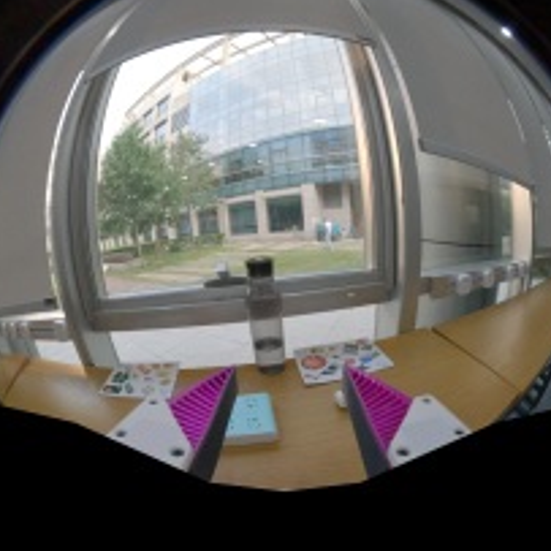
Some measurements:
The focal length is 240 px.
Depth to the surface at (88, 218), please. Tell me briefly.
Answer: Roughly 20.0 inches from the viewpoint.
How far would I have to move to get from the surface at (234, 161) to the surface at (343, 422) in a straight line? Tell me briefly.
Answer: ~25.1 inches
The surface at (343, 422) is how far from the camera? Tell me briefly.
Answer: Maybe 13.2 inches.
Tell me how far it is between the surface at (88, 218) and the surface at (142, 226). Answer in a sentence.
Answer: I'd say 7.5 inches.
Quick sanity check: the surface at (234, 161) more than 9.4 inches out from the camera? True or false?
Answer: true
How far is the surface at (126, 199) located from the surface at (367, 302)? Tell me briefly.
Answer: 29.7 inches or so.
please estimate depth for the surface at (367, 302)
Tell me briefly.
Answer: Maybe 24.9 inches.
